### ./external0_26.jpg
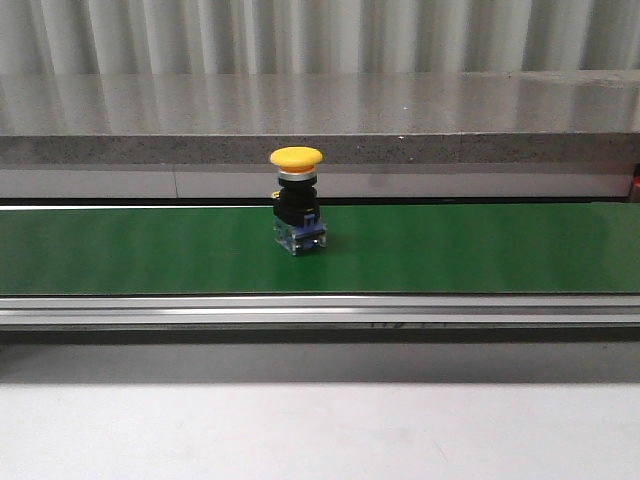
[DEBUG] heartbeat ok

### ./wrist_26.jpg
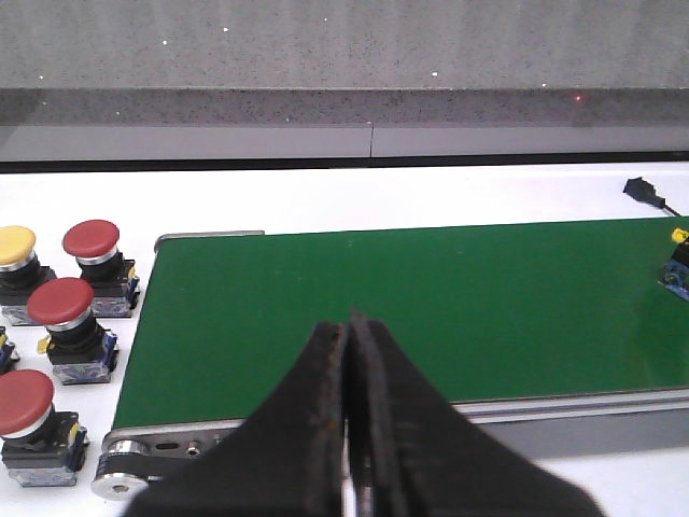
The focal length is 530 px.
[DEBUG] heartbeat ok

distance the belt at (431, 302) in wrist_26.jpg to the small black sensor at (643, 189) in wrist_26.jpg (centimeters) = 33.4
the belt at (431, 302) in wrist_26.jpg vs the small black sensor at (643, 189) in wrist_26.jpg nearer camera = belt
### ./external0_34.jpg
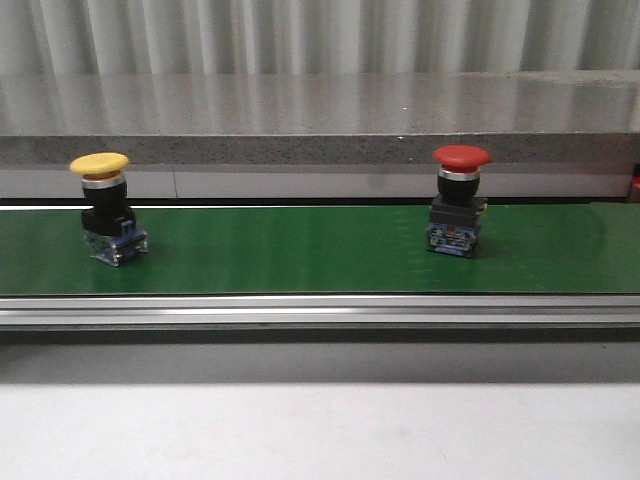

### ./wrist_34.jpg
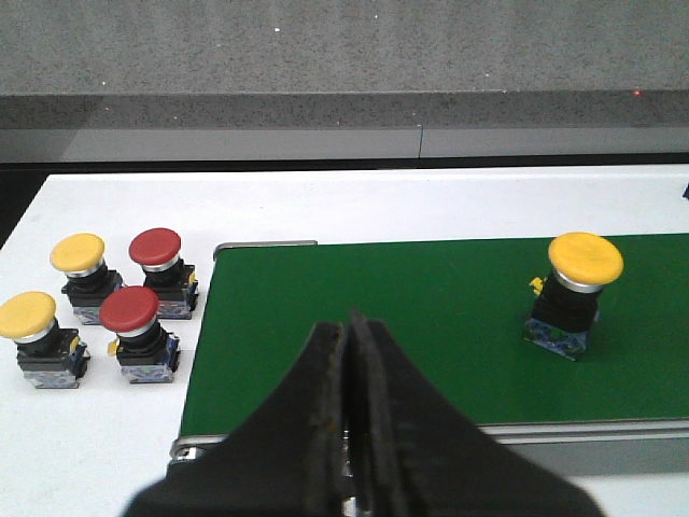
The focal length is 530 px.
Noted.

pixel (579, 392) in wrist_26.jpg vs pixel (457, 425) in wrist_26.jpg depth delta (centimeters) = 22.6
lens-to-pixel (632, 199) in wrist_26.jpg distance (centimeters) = 55.1
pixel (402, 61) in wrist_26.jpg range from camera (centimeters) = 56.8
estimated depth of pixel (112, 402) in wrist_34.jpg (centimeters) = 38.5
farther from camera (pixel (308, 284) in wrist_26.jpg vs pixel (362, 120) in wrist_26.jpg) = pixel (362, 120) in wrist_26.jpg
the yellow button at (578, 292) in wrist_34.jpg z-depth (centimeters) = 29.8
